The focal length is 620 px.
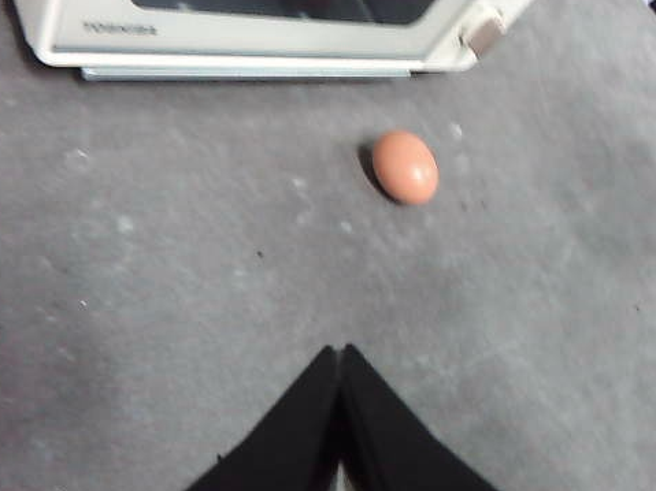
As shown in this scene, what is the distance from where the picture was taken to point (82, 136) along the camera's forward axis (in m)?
0.365

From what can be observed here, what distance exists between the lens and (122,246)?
34.3 cm

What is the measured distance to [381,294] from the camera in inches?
16.26

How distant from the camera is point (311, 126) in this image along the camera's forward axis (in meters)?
0.463

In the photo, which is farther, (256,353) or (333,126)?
(333,126)

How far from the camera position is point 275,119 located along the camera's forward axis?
1.471ft

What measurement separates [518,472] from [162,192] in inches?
10.94

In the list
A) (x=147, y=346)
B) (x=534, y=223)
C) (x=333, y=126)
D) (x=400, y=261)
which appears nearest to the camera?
(x=147, y=346)

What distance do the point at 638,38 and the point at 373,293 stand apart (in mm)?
702

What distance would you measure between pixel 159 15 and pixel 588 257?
1.321 feet

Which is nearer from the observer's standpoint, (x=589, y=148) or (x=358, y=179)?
(x=358, y=179)

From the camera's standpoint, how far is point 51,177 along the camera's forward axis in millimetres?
344

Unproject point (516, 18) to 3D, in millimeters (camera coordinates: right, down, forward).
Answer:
(223, -269, 721)

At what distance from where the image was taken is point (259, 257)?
382mm

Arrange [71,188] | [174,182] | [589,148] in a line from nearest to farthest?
1. [71,188]
2. [174,182]
3. [589,148]

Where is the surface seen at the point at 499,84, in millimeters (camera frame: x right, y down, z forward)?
(174, -165, 624)

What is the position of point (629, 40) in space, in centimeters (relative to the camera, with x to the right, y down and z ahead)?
(42.1, -28.7, 85.1)

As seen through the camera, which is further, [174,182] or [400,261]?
[400,261]

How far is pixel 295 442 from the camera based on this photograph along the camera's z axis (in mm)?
86

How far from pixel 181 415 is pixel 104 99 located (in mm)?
200

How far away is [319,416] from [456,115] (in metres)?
0.502

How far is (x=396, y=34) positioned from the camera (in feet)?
1.528
